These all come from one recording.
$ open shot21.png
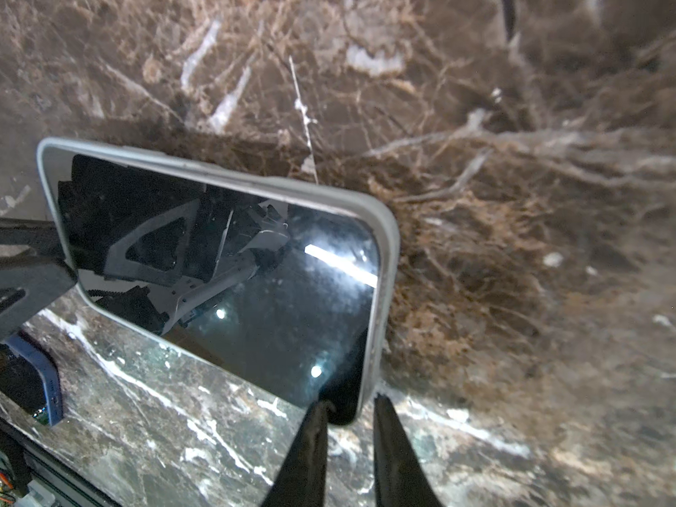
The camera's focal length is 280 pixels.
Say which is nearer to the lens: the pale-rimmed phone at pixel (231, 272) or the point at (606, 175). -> point at (606, 175)
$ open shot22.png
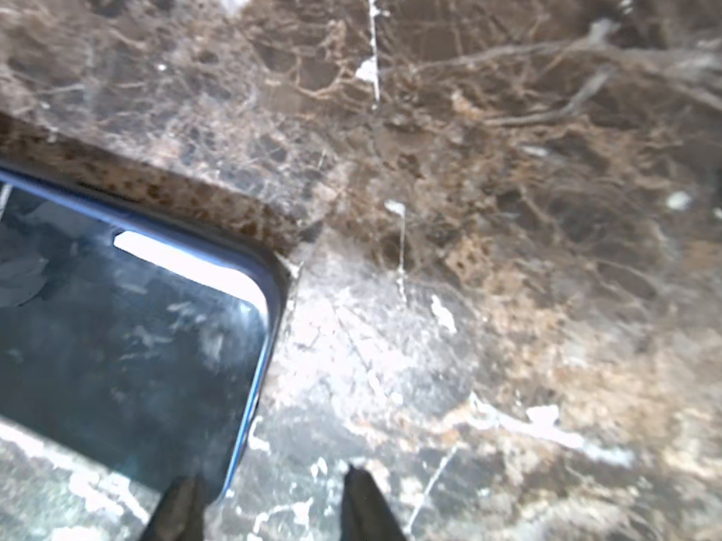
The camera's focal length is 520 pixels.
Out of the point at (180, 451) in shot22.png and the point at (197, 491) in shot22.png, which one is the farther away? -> point at (180, 451) in shot22.png
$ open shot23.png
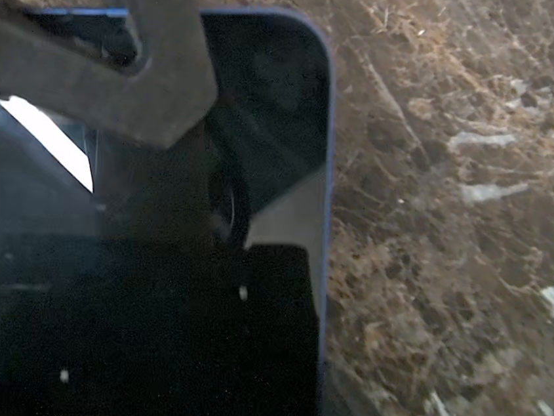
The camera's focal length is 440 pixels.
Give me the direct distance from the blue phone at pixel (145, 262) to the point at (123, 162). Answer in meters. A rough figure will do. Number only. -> 0.02
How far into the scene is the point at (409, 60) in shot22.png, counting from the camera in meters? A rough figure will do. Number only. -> 0.12
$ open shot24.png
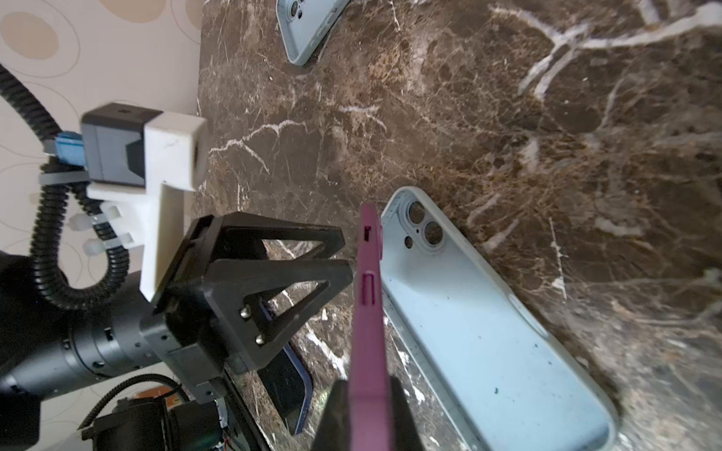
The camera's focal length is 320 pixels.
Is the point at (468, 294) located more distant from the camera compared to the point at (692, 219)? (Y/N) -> Y
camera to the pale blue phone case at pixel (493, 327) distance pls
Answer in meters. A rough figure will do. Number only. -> 0.17
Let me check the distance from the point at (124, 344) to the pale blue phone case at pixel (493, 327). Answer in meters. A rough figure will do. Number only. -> 0.20
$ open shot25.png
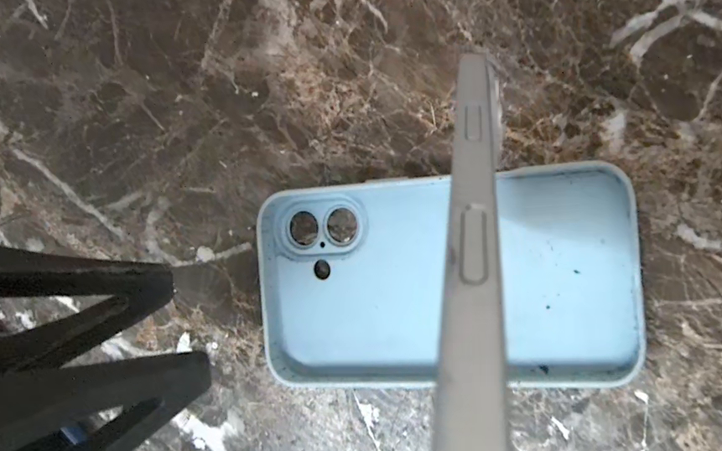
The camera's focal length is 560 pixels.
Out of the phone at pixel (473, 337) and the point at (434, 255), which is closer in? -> phone at pixel (473, 337)
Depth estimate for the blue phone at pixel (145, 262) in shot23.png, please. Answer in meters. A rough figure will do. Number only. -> 0.09
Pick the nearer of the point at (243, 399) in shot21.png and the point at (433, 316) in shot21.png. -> point at (433, 316) in shot21.png
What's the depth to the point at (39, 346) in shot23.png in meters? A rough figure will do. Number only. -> 0.09
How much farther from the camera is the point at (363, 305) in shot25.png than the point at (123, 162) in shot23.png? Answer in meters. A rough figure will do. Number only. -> 0.15
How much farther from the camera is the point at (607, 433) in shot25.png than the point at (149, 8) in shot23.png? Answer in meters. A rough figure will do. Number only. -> 0.13
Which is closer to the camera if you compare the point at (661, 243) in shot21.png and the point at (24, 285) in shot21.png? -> point at (661, 243) in shot21.png
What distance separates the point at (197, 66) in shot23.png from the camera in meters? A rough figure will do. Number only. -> 0.07
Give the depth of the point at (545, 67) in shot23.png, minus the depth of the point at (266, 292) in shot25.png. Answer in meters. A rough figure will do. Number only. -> -0.06
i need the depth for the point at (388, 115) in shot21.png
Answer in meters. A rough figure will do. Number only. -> 0.08
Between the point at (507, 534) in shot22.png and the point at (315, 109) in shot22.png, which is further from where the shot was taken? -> point at (507, 534) in shot22.png
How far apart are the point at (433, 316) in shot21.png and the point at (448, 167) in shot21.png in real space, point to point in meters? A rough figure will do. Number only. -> 0.04
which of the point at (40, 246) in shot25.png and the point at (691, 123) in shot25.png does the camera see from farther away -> point at (40, 246) in shot25.png
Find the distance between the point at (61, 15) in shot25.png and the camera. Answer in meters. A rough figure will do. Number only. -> 0.30
